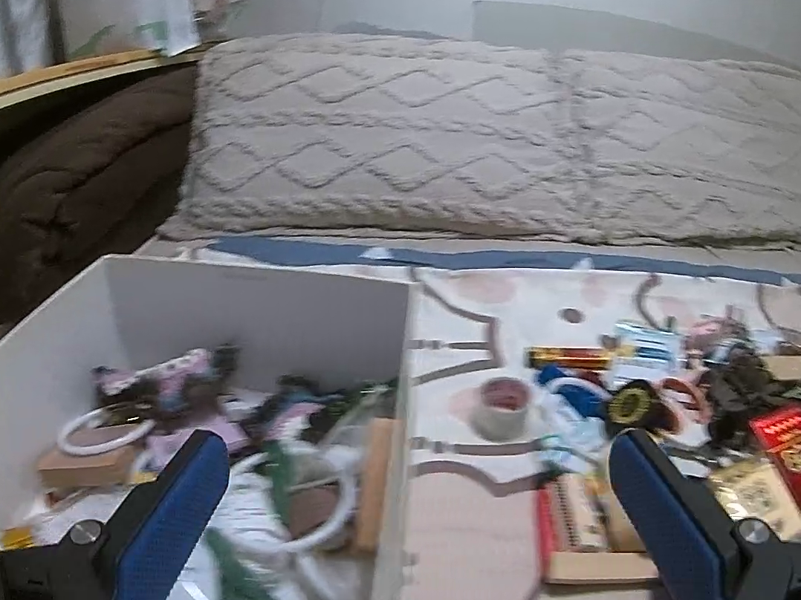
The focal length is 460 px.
Measured across, the tape roll located at (504, 399) comes to 3.8 cm.
The actual distance between the tape roll located at (504, 399) and the white box located at (30, 369) is close to 35.5 cm.
